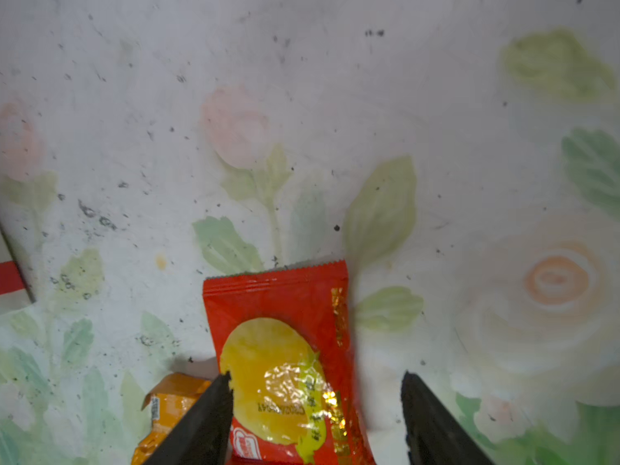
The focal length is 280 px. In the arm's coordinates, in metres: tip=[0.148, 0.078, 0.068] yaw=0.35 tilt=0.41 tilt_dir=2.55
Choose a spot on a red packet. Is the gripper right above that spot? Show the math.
Red packet: at (284, 347)
Going straight down, the gripper lands at: (333, 335)
Gap right in the picture ≈ -0.024 m
Gap up in the picture ≈ -0.006 m
Picture right, in the arm's axes = (cos(yaw), sin(yaw)) = (cos(0.35), sin(0.35)) = (0.939, 0.343)
Picture up, in the arm's axes = (-sin(yaw), cos(yaw)) = (-0.343, 0.939)
Move = gap right · picture right + gap up · picture up = -0.024 · (0.939, 0.343) + (-0.006) · (-0.343, 0.939) = (-0.020, -0.014) m
Target = tip + move = (0.148, 0.078) + (-0.020, -0.014) = (0.128, 0.064) m
Distance to move = √((-0.020)² + (-0.014)²) = 0.024 m
Lined up (within 0.02 m)? 0.024 ≥ 0.02, so no
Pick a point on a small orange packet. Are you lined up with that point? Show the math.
Small orange packet: at (168, 416)
Going straight down, the gripper lands at: (333, 335)
Gap right in the picture ≈ -0.096 m
Gap up in the picture ≈ -0.056 m
Picture right, in the arm's axes = (cos(yaw), sin(yaw)) = (cos(0.35), sin(0.35)) = (0.939, 0.343)
Picture up, in the arm's axes = (-sin(yaw), cos(yaw)) = (-0.343, 0.939)
Move = gap right · picture right + gap up · picture up = -0.096 · (0.939, 0.343) + (-0.056) · (-0.343, 0.939) = (-0.071, -0.086) m
Target = tip + move = (0.148, 0.078) + (-0.071, -0.086) = (0.077, -0.008) m
Distance to move = √((-0.071)² + (-0.086)²) = 0.112 m
Lined up (within 0.02 m)? 0.112 ≥ 0.02, so no
